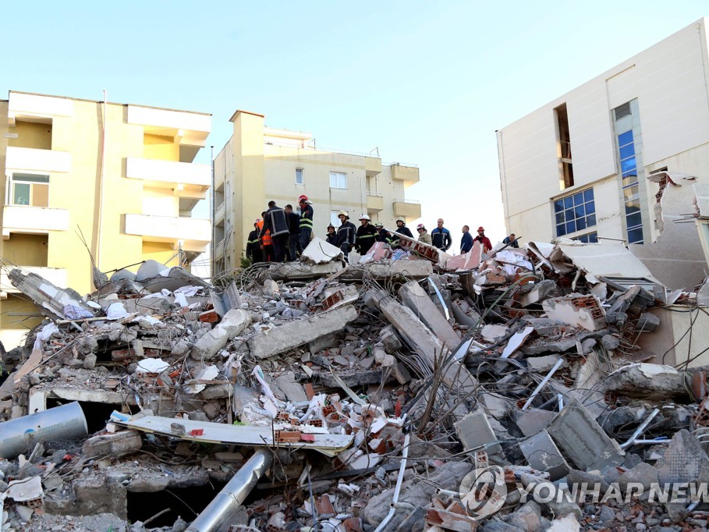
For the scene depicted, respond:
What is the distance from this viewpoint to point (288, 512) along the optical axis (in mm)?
5791

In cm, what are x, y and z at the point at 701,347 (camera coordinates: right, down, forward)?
(434, 102, 807)

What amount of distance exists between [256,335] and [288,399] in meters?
1.03

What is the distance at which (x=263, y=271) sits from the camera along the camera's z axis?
416 inches

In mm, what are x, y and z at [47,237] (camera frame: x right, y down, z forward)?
(-9910, -921, 20452)

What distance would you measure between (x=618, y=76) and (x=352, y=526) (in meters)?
20.6

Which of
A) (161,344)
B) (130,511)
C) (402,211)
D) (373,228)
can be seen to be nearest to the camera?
(130,511)

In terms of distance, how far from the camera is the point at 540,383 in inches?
289

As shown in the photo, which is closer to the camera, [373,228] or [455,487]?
[455,487]

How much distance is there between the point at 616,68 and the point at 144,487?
836 inches

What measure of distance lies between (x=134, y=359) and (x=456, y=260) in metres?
5.49

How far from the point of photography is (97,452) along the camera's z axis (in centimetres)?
597

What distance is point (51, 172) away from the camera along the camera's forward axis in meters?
20.5

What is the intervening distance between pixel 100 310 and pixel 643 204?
17.7 metres

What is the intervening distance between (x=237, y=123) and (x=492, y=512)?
2198 centimetres

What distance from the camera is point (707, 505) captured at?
4.76 metres

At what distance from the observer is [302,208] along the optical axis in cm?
1188

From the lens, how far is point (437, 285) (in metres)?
9.45

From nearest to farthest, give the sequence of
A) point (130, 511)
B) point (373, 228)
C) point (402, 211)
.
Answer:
1. point (130, 511)
2. point (373, 228)
3. point (402, 211)

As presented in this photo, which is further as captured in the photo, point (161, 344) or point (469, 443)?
point (161, 344)

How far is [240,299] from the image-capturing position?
9.03 metres

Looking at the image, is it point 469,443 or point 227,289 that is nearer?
point 469,443

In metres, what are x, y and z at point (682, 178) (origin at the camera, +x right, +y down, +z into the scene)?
(6.15, -1.64, 12.06)
